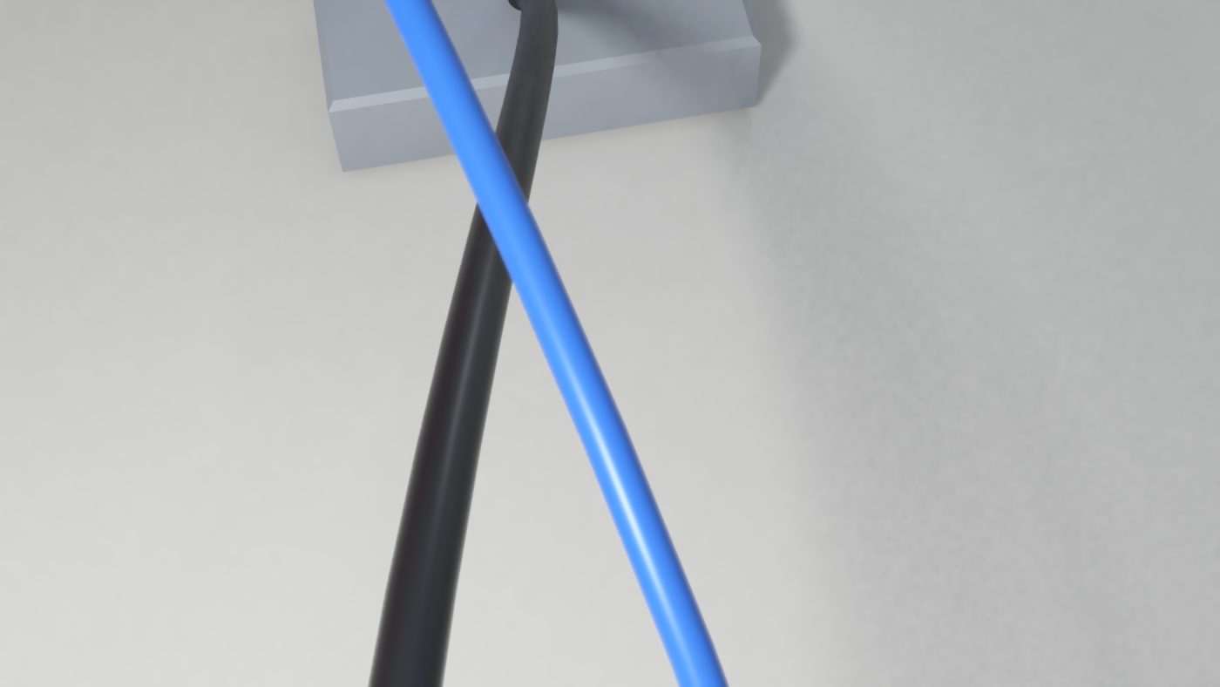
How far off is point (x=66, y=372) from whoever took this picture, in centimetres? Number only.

43.3

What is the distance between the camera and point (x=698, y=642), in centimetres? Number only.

19.2

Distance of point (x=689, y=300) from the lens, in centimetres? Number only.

44.2

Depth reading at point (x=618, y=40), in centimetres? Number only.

44.9

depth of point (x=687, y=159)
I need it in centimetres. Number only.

46.5

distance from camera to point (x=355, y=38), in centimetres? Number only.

45.0

